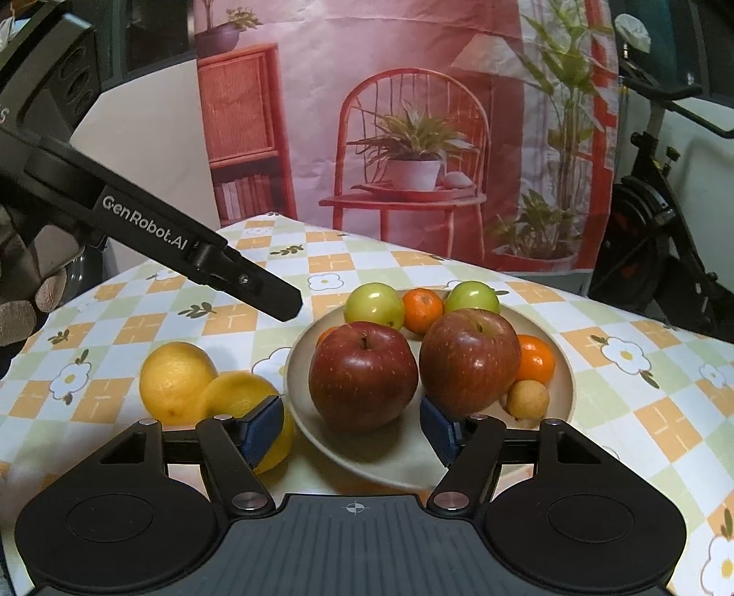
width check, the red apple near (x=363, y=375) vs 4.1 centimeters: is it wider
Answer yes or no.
Yes.
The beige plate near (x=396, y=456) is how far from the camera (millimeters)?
Maybe 186 millimeters.
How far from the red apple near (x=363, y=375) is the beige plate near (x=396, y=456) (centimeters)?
About 6.0 centimeters apart.
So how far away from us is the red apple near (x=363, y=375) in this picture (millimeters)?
It's 163 millimeters away.
